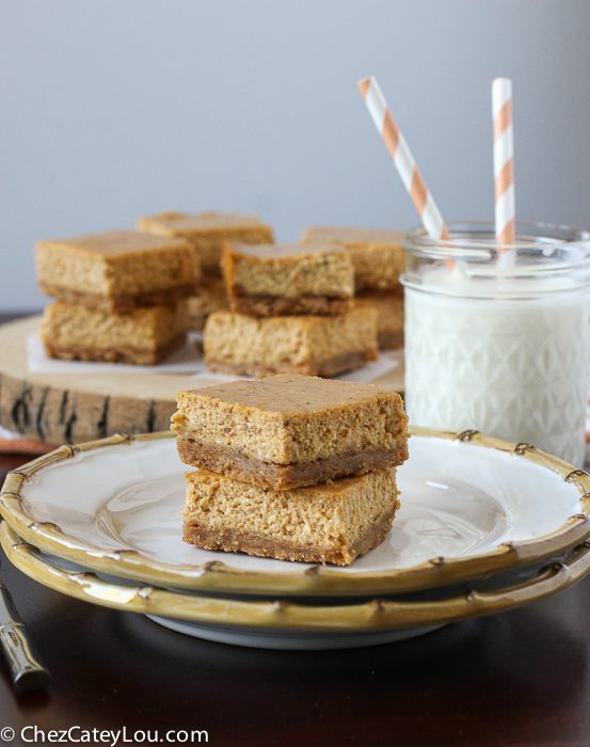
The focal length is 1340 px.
**Question:** Camera-to-cheesecake bar square located at (291, 429) range?
Options: 15.9in | 24.1in
**Answer:** 15.9in

**Question:** How far is the paper straw in jar located at (503, 159) from where the picture was taken?
Options: 64.7in | 11.7in | 20.7in | 36.6in
**Answer:** 20.7in

**Question:** Estimate depth: the point at (437, 369).
Options: 60.6in | 35.9in | 21.2in
**Answer:** 21.2in

**Question:** How far back from the lens is the point at (117, 446)?
Options: 4.5in | 18.9in | 2.2in | 9.2in
**Answer:** 18.9in

**Question:** What's the distance from my viewpoint to the point at (388, 457)?
Options: 17.1in | 8.9in | 32.6in | 4.7in
**Answer:** 17.1in

